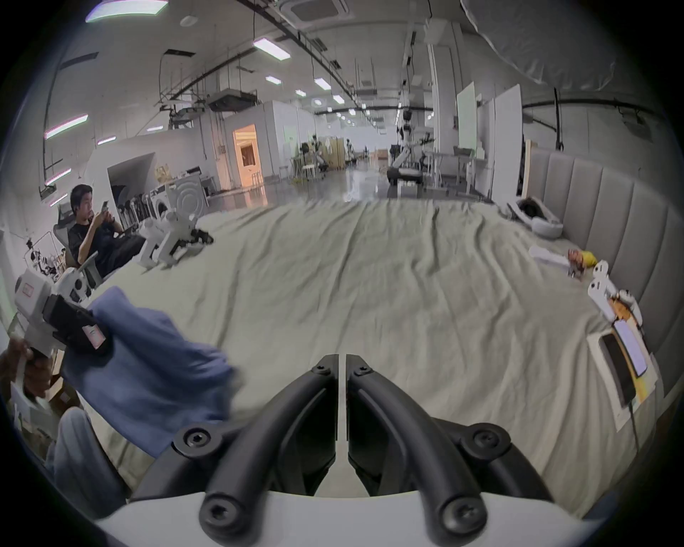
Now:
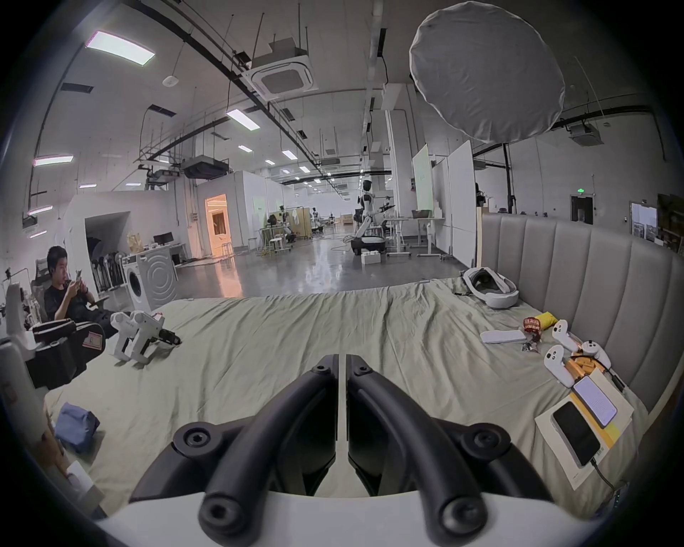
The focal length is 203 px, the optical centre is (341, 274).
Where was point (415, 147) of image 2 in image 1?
[460, 84]
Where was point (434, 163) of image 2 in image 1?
[480, 104]
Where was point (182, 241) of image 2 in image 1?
[211, 174]
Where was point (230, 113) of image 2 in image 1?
[257, 44]
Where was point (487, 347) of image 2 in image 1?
[536, 261]
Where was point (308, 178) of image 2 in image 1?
[342, 110]
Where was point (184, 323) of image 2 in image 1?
[216, 228]
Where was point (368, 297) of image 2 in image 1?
[413, 204]
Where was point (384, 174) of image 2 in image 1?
[424, 110]
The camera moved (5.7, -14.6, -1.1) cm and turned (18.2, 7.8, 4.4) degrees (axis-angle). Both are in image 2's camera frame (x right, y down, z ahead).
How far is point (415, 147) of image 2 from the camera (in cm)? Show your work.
Same point in image 1: (460, 84)
Lens distortion: too large to triangulate
Estimated depth ≈ 485.1 cm
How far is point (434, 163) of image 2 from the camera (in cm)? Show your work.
Same point in image 1: (480, 104)
Lens distortion: too large to triangulate
Estimated depth ≈ 347.5 cm
